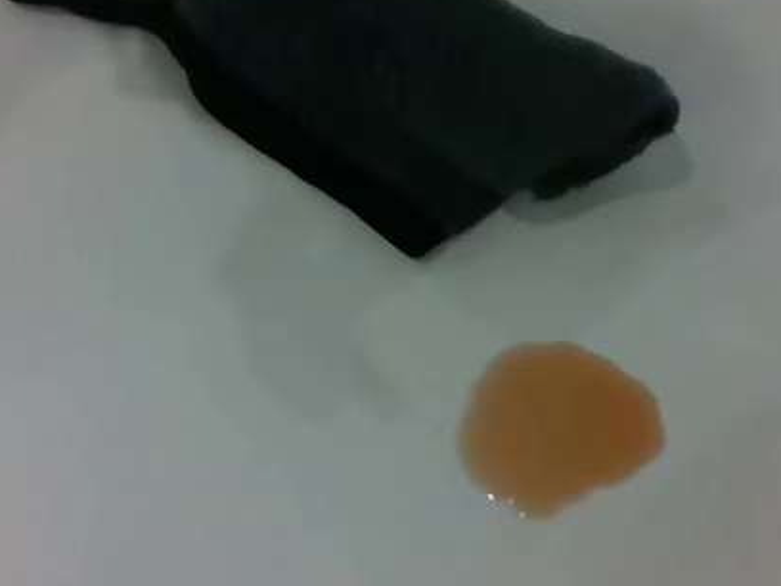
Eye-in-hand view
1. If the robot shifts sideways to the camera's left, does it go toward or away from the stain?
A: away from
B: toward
A
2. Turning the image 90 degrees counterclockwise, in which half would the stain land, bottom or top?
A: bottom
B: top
B
